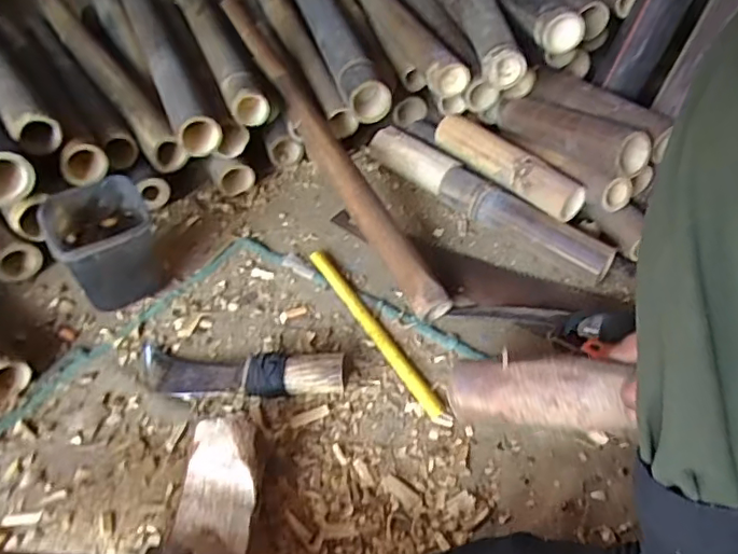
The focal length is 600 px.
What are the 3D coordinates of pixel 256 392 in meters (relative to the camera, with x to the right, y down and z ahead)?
(-0.123, 0.127, 0.656)

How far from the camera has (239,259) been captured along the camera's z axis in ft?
2.685

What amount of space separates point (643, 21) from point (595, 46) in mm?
76

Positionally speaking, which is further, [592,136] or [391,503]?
[592,136]

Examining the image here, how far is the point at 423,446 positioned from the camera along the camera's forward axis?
627 mm

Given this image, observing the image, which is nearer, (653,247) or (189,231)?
(653,247)

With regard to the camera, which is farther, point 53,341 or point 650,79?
point 650,79

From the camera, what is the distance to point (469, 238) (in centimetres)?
85.5

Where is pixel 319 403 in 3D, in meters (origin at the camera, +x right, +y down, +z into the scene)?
(-0.055, 0.140, 0.661)

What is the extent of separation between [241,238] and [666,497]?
638 mm

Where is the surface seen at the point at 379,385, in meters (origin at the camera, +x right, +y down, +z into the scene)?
(0.012, 0.123, 0.679)

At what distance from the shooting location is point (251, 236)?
2.819 feet

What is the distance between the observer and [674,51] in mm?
846

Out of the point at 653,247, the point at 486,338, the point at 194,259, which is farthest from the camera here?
the point at 194,259

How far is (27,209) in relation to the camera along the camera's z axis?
2.417 feet

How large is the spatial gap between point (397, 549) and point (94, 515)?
28.8 centimetres

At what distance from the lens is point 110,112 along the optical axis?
0.892 meters

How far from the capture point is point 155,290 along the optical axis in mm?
778

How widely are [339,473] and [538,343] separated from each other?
277 mm

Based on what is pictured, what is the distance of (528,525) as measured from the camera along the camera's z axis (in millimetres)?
569

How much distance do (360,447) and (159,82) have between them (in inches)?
25.18

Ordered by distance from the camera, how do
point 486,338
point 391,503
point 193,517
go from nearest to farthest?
point 193,517 → point 391,503 → point 486,338

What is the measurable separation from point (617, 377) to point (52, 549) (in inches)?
21.00
